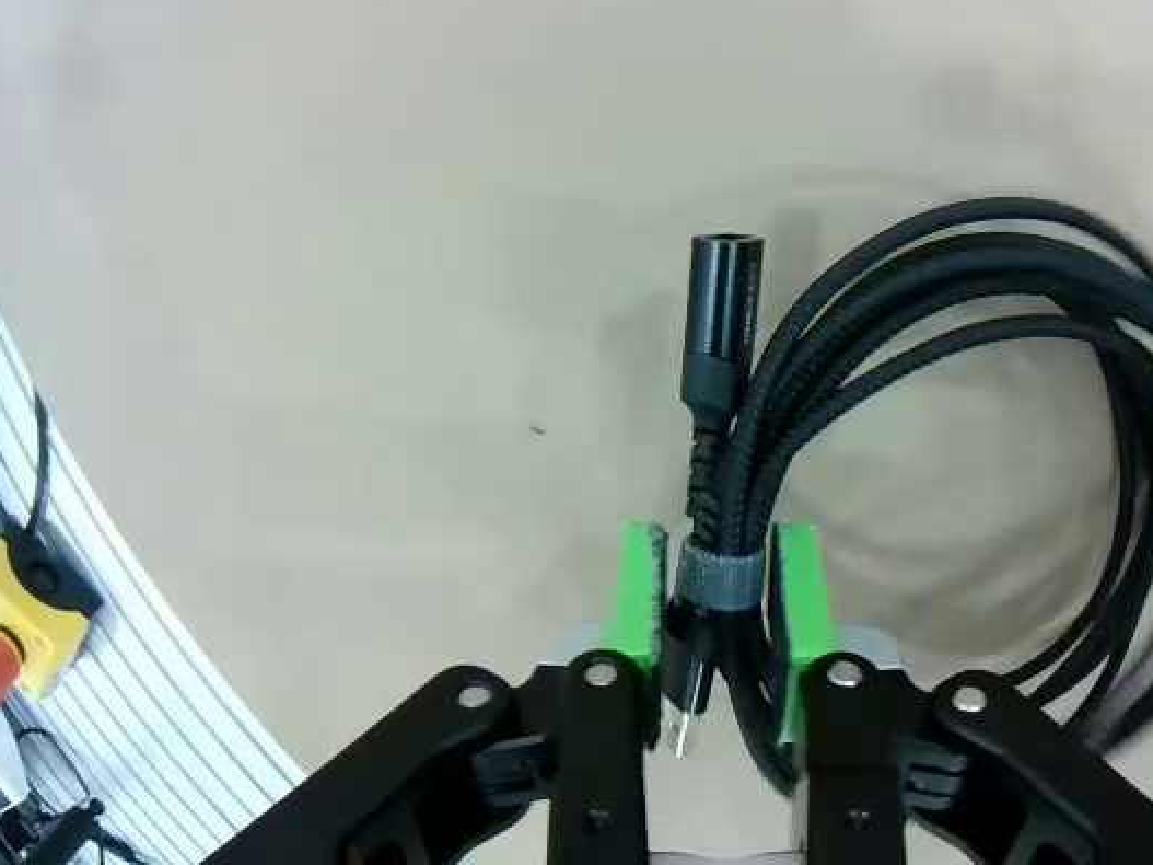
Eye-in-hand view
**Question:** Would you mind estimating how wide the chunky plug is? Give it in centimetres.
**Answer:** I'd estimate 1.2cm.

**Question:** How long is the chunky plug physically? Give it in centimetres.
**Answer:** Maybe 3.3cm.

